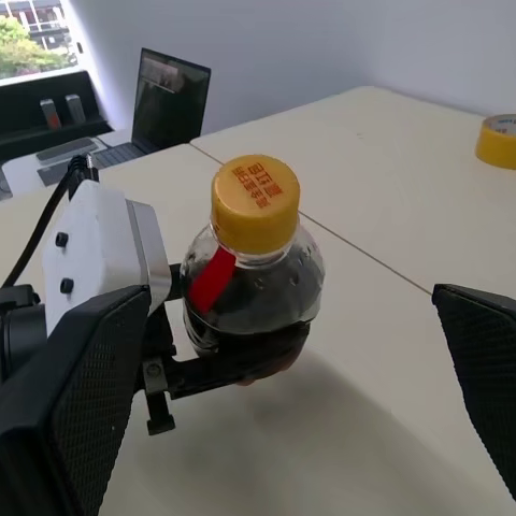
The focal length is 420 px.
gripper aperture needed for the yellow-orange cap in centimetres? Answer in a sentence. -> The yellow-orange cap measures 2.6cm across.
